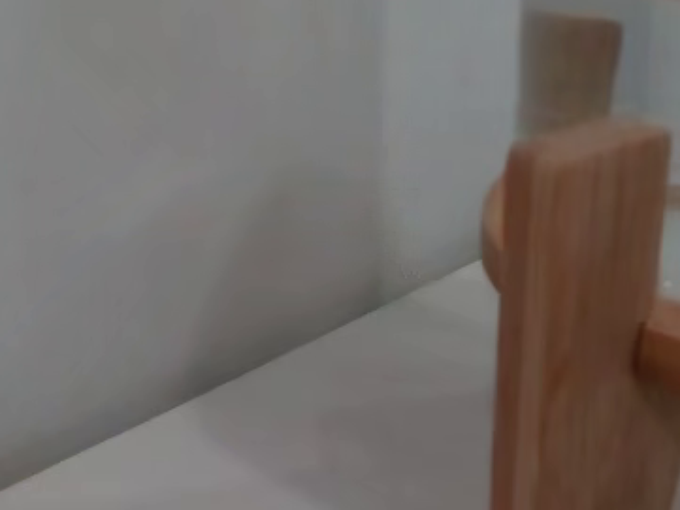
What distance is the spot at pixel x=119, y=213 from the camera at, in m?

The camera is 0.368 meters from the spot at pixel x=119, y=213.

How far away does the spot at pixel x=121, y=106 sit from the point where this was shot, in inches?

About 14.0 inches.

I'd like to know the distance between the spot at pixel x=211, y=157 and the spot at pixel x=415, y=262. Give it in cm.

13.2 centimeters or so.

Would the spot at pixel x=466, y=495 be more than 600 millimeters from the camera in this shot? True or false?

False

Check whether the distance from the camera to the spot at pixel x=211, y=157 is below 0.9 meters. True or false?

True

